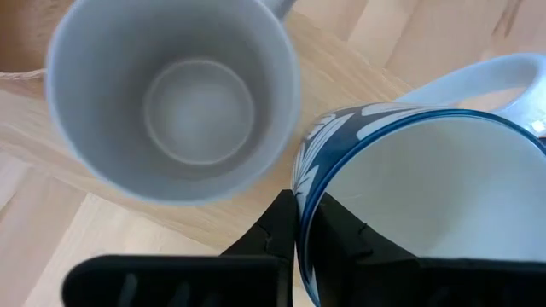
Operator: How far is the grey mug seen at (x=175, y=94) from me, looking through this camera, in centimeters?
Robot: 20.3 centimeters
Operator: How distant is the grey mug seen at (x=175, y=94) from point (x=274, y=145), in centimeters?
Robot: 10.8 centimeters
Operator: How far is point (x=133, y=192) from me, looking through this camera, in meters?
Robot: 0.112 meters
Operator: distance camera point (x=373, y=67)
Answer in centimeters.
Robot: 23.7 centimeters
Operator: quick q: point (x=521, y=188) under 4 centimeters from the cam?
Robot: No
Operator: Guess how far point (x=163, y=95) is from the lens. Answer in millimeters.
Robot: 201 millimeters
